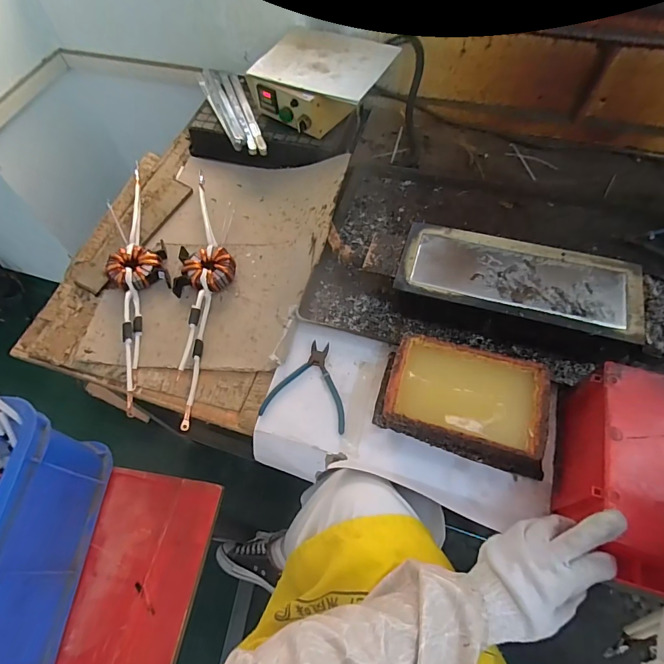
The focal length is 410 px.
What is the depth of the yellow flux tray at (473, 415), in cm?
56.2
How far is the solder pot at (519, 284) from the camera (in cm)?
63.1
